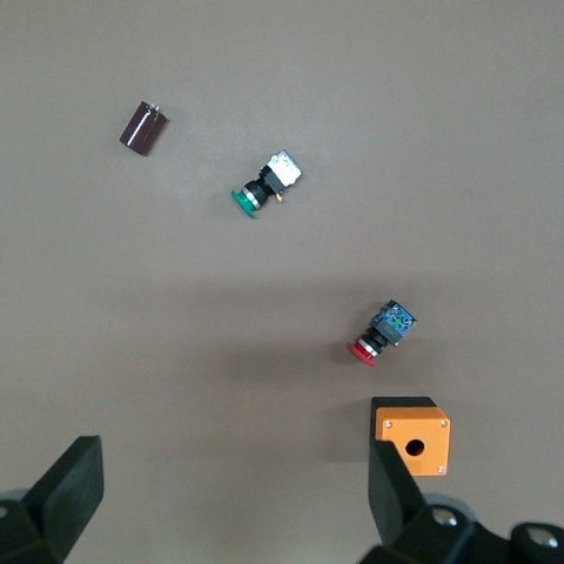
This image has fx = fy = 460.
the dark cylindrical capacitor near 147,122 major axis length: 5.4 cm
